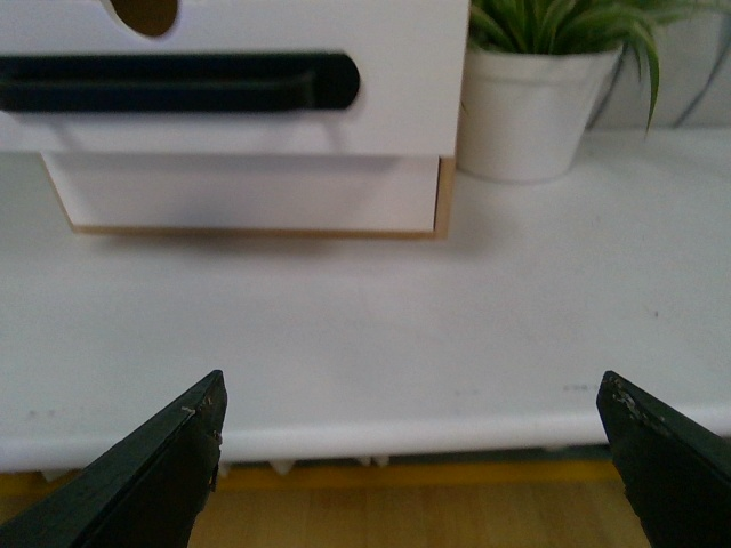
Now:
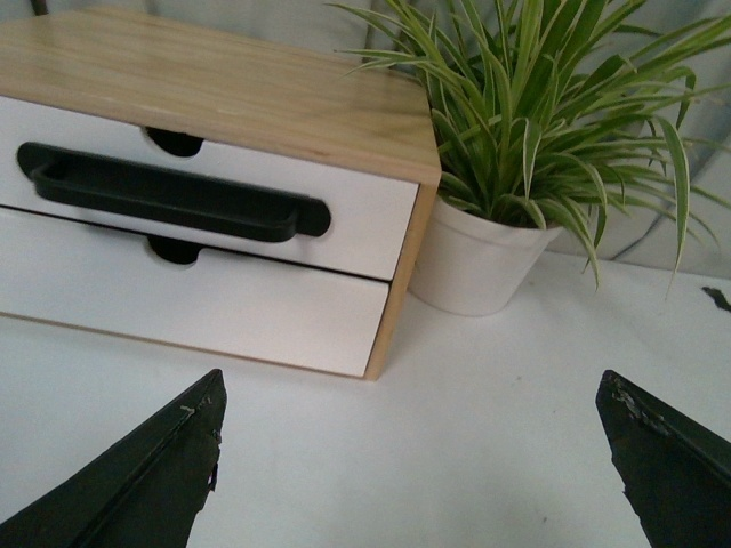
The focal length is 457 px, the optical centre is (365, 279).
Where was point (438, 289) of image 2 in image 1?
[492, 159]
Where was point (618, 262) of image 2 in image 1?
[683, 126]
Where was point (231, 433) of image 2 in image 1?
[309, 291]
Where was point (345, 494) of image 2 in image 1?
[434, 323]
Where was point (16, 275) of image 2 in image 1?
[87, 184]
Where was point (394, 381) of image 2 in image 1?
[464, 239]
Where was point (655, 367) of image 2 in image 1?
out of view
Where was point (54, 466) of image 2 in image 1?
[148, 331]
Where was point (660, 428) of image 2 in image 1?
on the gripper
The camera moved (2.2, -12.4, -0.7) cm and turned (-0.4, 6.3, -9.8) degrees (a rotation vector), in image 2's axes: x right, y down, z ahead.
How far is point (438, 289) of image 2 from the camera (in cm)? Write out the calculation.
Same point in image 1: (492, 159)
Lens distortion: small
Without the rotation = (492, 159) rotated by (0.4, -6.3, 9.8) degrees = (458, 177)
Parallax in y = 177 - 289 = -112 px
Pixels from centre = 177 - 279 = -102 px
Depth = (focal length * move down - pixels from centre * move ahead) / parallax = (457 * (-12.4) - (-102) * (-0.7)) / (-112) = (-5666.8 - 71.4) / (-112) = -5738.2 / (-112) = 51.2 cm
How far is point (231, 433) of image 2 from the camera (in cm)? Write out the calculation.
Same point in image 1: (309, 291)
Lens distortion: small
Without the rotation = (309, 291) rotated by (0.4, -6.3, 9.8) degrees = (256, 274)
Parallax in y = 274 - 433 = -159 px
Pixels from centre = 274 - 279 = -5 px
Depth = (focal length * move down - pixels from centre * move ahead) / parallax = (457 * (-12.4) - (-5) * (-0.7)) / (-159) = (-5666.8 - 3.5) / (-159) = -5670.3 / (-159) = 35.7 cm
